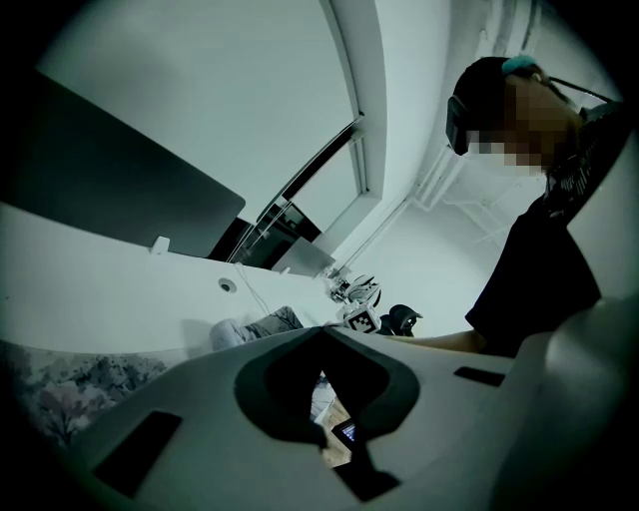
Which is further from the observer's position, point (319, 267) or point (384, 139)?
point (319, 267)

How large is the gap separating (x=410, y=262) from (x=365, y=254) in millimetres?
688

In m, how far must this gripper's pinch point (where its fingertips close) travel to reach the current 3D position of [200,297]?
0.447

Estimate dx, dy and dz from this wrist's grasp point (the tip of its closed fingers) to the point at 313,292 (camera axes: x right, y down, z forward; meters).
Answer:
(-0.076, 0.217, 0.929)

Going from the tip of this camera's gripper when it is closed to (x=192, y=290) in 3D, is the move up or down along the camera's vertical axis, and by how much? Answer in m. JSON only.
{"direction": "down", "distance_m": 0.052}

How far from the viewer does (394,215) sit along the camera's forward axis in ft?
6.434

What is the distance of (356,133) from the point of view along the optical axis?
2.493ft

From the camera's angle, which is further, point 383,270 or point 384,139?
point 383,270

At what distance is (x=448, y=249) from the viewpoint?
1.869 m

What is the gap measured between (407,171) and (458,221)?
1331 millimetres

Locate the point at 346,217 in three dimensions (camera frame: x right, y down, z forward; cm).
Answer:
(22.9, -35.6, 139.1)

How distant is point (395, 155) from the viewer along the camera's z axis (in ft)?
3.357

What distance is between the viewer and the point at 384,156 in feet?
2.971

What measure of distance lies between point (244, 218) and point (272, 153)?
342mm

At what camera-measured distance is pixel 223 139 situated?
1.361 feet

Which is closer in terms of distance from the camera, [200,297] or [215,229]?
[200,297]

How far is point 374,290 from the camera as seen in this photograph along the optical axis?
1.531m

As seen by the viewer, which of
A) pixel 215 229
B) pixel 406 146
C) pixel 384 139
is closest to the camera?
pixel 215 229

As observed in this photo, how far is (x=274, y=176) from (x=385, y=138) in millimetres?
762

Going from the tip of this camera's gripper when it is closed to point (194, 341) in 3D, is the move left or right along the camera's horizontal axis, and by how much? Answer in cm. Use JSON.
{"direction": "left", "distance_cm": 30.2}

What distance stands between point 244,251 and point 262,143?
62.0cm

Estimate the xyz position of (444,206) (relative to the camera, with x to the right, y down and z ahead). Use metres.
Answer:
(1.952, -0.780, 1.967)

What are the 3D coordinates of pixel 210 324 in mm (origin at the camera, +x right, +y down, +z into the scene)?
(-299, 187, 325)

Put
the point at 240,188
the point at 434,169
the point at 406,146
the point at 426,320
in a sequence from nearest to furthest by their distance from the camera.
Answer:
the point at 240,188
the point at 406,146
the point at 434,169
the point at 426,320

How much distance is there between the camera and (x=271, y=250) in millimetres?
1057

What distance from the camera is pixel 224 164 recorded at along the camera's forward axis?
47.8 cm

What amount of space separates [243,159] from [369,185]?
1.066 metres
